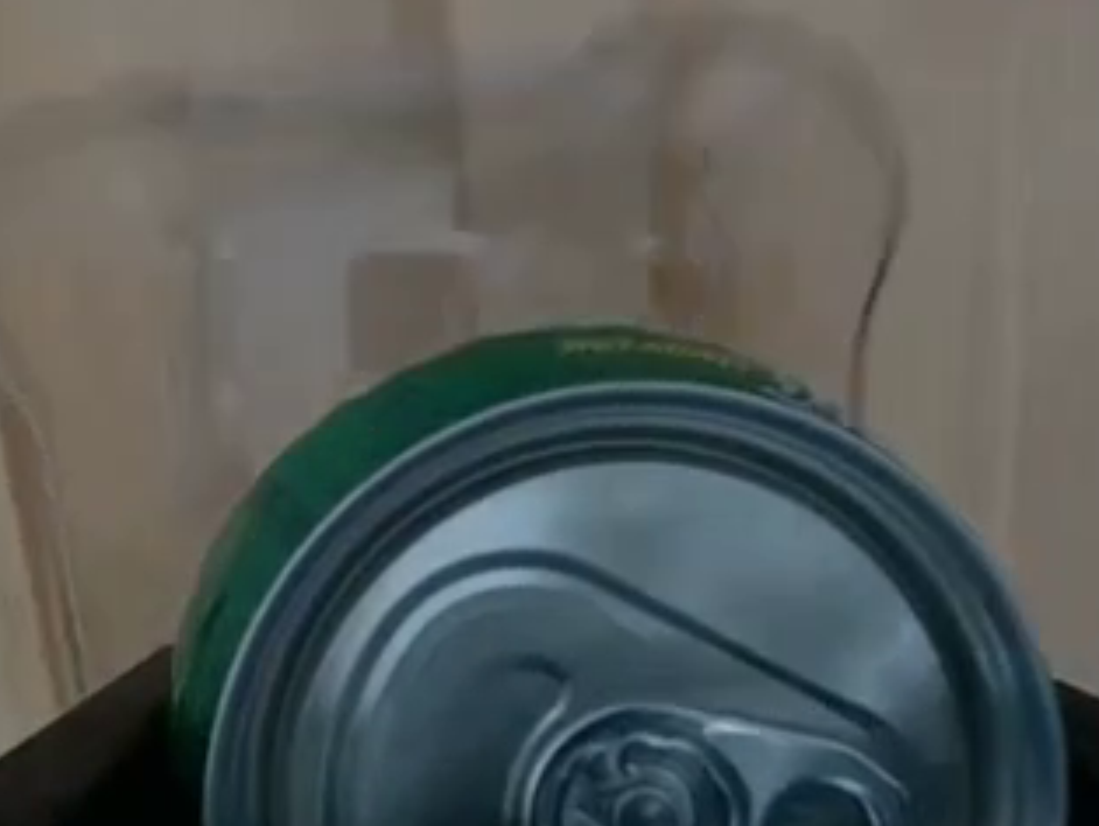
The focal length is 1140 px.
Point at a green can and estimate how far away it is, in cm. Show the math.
Position in the image: (621, 726)
Endpoints: (176, 728), (1055, 728)
Span in pixels = 1055 - 176 = 879 px
Physical span ~ 6.3 cm
Depth = focal length * physical span / span in pixels = 1140 * 6.3 / 879 = 8.2 cm
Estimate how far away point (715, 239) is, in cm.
29.4
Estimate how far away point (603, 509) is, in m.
0.079
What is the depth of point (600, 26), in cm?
28.3
